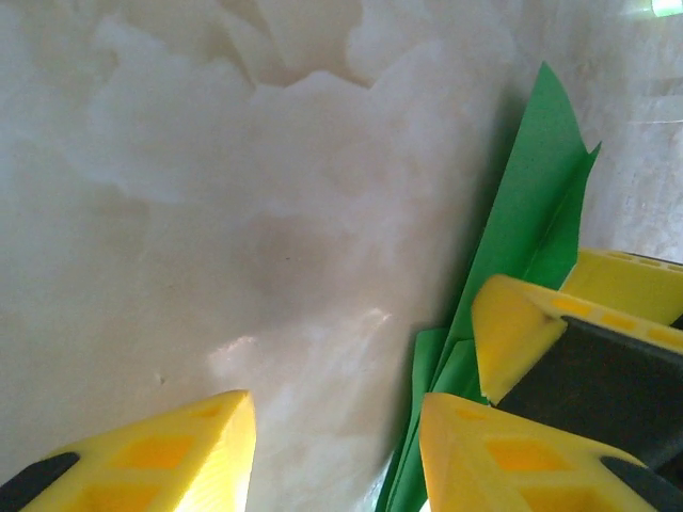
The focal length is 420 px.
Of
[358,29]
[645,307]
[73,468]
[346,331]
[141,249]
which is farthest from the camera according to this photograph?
[645,307]

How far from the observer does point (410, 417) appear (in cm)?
15.8

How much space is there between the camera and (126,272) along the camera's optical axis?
0.081 meters

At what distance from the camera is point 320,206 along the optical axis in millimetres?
109

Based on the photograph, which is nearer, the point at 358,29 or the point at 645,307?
the point at 358,29

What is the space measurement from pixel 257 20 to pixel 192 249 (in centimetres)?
5.0

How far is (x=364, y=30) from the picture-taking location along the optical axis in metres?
0.105

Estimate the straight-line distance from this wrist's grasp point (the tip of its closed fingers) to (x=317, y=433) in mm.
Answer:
39

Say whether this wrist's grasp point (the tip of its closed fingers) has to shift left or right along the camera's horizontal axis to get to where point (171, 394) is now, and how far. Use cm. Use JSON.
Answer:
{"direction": "left", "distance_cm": 3.7}

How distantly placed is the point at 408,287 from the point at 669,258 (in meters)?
0.391

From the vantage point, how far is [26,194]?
0.068 m

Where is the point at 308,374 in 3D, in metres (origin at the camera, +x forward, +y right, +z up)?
(0.119, -0.007, -0.033)

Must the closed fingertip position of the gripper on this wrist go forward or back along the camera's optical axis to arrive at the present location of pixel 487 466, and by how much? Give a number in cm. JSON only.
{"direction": "back", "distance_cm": 3.2}

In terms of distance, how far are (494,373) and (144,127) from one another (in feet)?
0.366

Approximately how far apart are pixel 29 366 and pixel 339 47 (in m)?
0.094

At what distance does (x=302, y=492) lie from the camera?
0.423 ft

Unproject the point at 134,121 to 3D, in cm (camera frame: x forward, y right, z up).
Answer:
(7.6, -3.7, 2.5)

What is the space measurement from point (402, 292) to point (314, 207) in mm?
49

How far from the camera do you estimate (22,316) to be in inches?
2.83

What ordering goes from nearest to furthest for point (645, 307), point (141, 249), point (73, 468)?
1. point (73, 468)
2. point (141, 249)
3. point (645, 307)

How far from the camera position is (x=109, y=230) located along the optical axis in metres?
0.078

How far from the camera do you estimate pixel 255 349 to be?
105mm

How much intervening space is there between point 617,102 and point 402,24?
17.7 centimetres

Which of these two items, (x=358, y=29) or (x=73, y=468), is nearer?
(x=73, y=468)

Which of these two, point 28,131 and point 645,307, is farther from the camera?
point 645,307

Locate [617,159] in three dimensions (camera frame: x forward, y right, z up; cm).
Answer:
(24.5, 16.7, 5.9)

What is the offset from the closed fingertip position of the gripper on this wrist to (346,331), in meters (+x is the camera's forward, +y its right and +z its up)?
(0.032, 0.003, 0.013)
